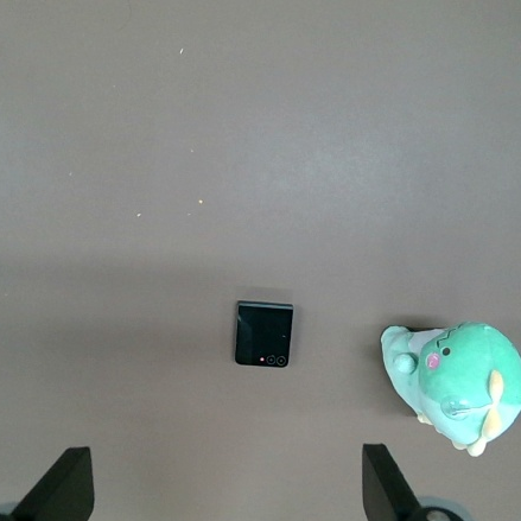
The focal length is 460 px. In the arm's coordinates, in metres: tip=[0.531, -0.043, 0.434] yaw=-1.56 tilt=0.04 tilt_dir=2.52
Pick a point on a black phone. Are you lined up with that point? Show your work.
Black phone: at (264, 323)
Spot straight below the gripper: (254, 282)
Gap right in the picture ≈ 0.011 m
Gap up in the picture ≈ -0.051 m
Picture right, in the arm's axes = (cos(yaw), sin(yaw)) = (cos(-1.56), sin(-1.56)) = (0.011, -1.000)
Picture up, in the arm's axes = (-sin(yaw), cos(yaw)) = (1.000, 0.011)
Move = gap right * picture right + gap up * picture up = 0.011 * (0.011, -1.000) + (-0.051) * (1.000, 0.011) = (-0.051, -0.012) m
Goal = tip + move = (0.531, -0.043) + (-0.051, -0.012) = (0.480, -0.055) m
Length of the move = sqrt((-0.051)^2 + (-0.012)^2) = 0.052 m
Lined up (within 0.02 m)? 0.052 >= 0.02, so no
